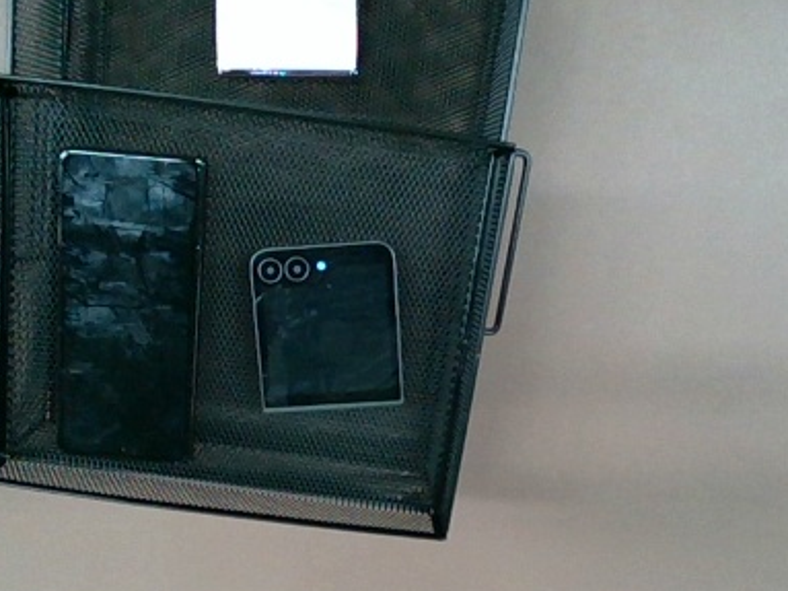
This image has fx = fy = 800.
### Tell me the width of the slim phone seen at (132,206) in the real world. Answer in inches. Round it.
The slim phone seen at (132,206): about 3 in.

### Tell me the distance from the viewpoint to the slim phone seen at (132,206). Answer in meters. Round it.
Roughly 0.39 m.

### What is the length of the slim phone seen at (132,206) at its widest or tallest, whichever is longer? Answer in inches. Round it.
I make the slim phone seen at (132,206) about 6 in.

